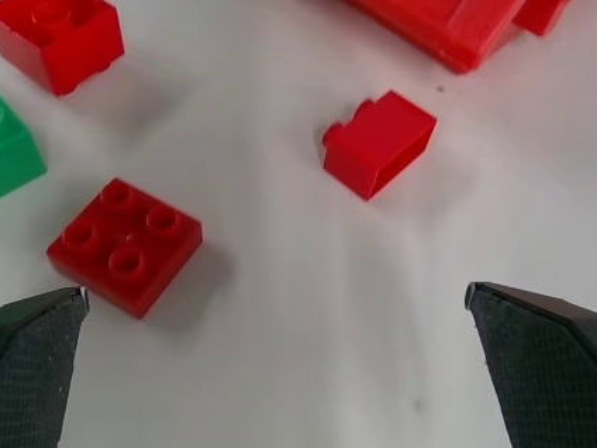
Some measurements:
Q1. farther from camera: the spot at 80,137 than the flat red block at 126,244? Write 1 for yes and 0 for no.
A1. 1

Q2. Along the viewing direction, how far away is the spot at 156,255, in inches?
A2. ~6.3 in.

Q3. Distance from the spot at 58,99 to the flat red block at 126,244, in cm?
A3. ~8.5 cm.

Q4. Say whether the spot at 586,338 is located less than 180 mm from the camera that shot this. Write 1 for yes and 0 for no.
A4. 1

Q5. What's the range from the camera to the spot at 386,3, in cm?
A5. ~20.8 cm.

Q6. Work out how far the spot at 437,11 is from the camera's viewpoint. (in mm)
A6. ~199 mm.

